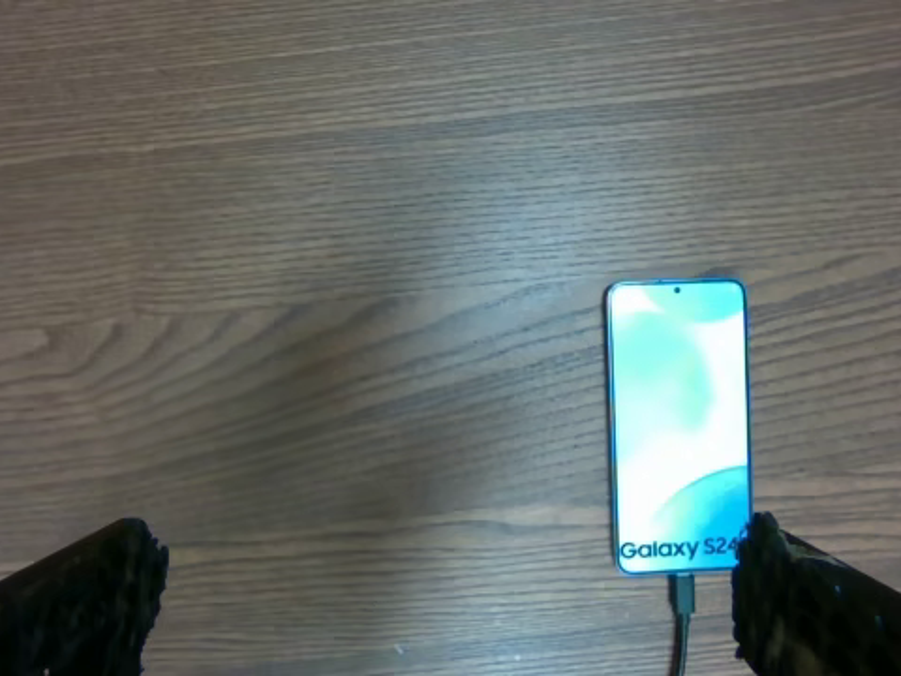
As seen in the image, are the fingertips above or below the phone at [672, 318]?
Below.
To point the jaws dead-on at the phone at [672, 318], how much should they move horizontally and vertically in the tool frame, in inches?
4.6 in to the right, then 2.4 in down.
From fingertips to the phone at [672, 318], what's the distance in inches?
10.3 in.
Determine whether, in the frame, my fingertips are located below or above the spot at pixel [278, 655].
Above.
